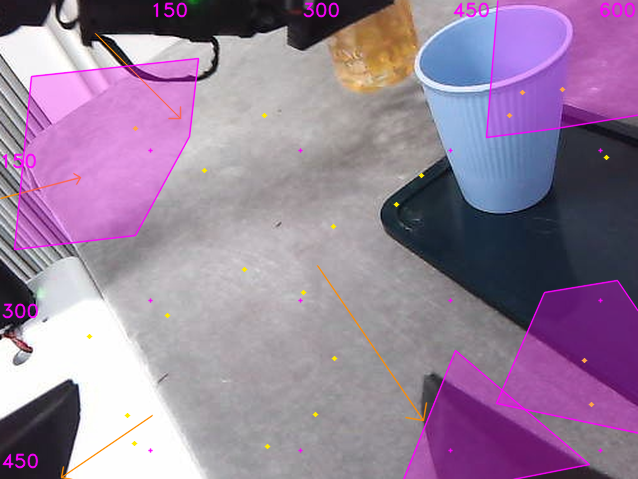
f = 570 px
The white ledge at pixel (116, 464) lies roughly 277 mm from the fingertips.
